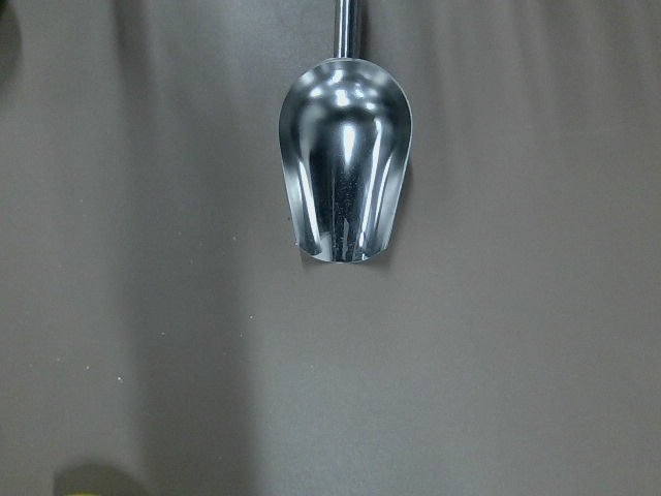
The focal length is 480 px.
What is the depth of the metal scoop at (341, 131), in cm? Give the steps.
Physical size: about 9.5 cm
Edges: (278, 131), (411, 131)
Size in pixels = 411 - 278 = 133 px
Distance from the camera = focal length * physical size / size in pixels = 480 * 9.5 / 133 = 34.3 cm
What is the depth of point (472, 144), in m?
0.378
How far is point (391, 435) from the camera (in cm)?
37.3
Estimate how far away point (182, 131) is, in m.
0.379
